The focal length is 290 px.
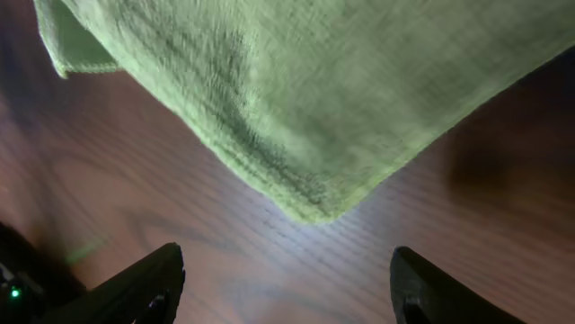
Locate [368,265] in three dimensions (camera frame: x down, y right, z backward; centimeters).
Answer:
(5.0, 4.0, -13.9)

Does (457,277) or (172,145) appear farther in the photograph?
(172,145)

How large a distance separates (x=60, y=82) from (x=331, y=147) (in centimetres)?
20.7

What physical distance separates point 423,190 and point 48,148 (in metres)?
0.29

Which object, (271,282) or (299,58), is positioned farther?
(271,282)

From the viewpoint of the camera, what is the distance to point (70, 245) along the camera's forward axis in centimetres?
30.0

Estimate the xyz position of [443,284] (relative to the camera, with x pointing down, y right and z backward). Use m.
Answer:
(0.029, 0.038, -0.069)

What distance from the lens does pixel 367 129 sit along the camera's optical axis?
0.11m

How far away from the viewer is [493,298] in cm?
11.6

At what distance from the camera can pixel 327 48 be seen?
0.335ft

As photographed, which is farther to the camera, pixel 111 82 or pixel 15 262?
pixel 15 262

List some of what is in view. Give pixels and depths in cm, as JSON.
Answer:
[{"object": "cloth", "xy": [296, 90], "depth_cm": 11.2}]

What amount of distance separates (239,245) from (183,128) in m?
0.08

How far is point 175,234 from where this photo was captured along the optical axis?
20.4 cm

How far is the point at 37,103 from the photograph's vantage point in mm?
232

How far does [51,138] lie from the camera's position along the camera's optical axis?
0.788 feet

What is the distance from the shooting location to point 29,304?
1.087 feet

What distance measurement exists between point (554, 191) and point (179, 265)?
0.12 meters
